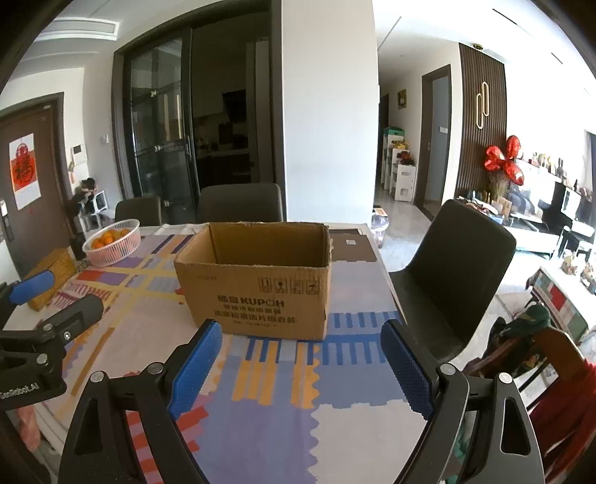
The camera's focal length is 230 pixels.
From where the picture was taken, the surface at (254, 331) is about 362 millimetres away.
From where the picture was taken, the surface at (187, 320) is about 400 millimetres away.
From where the picture was taken, the surface at (288, 83) is about 1115 millimetres away.
From where the picture was taken, the surface at (125, 306) is about 418 millimetres away.
From where the picture was taken, the surface at (117, 325) is about 368 millimetres away.
From where the picture was taken, the surface at (451, 184) is about 2071 millimetres away.
